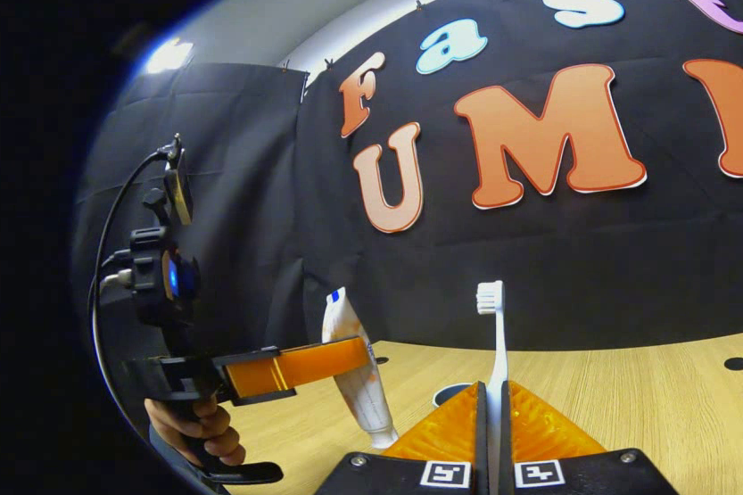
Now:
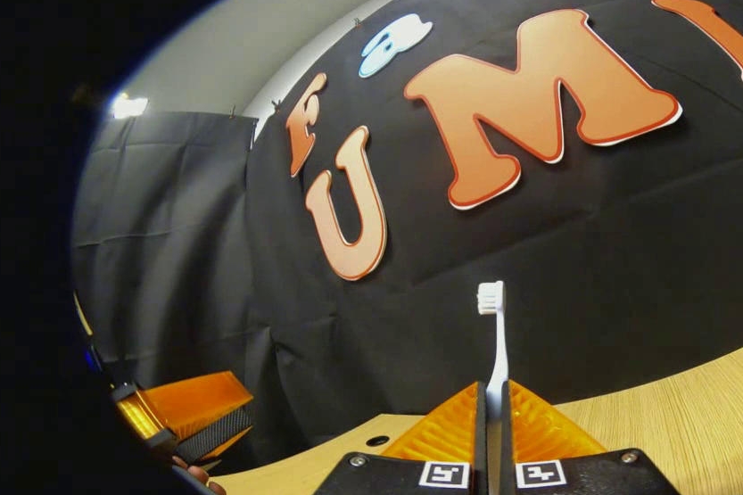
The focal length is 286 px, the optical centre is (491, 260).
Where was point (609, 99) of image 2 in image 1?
[596, 159]
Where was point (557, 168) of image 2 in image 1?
[547, 198]
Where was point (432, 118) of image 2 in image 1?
[471, 135]
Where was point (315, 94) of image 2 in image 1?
[372, 71]
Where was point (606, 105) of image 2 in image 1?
[592, 163]
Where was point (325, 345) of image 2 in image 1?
[351, 278]
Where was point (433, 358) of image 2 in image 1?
[437, 300]
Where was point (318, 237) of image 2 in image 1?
[360, 192]
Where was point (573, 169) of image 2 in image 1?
[558, 201]
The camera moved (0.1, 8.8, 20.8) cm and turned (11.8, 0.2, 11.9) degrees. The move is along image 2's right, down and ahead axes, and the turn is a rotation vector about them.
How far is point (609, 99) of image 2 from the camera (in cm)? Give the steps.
Same point in image 1: (596, 159)
Lens distortion: too large to triangulate
Depth ≈ 28.1 cm
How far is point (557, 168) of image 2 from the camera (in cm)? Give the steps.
Same point in image 1: (547, 198)
Lens distortion: too large to triangulate
Depth ≈ 33.3 cm
